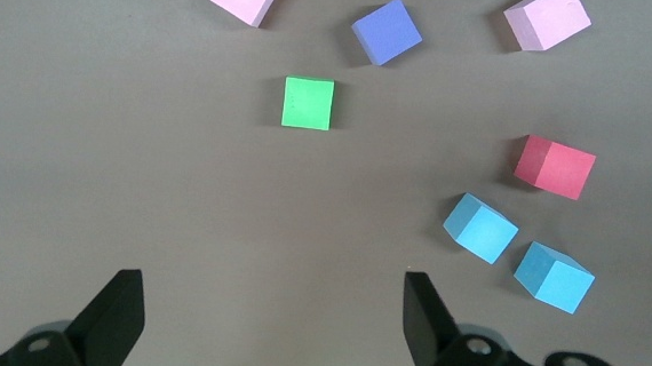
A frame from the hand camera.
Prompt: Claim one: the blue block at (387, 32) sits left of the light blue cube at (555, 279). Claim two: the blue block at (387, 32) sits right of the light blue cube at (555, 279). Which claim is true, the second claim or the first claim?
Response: the first claim

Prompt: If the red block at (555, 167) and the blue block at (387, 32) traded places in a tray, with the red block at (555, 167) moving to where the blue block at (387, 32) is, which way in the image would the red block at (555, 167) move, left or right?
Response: left

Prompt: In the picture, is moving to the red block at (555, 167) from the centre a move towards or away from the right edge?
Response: towards

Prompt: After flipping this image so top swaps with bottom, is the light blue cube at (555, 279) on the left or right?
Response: right

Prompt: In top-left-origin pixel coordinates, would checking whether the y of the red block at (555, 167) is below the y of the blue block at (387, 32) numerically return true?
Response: no

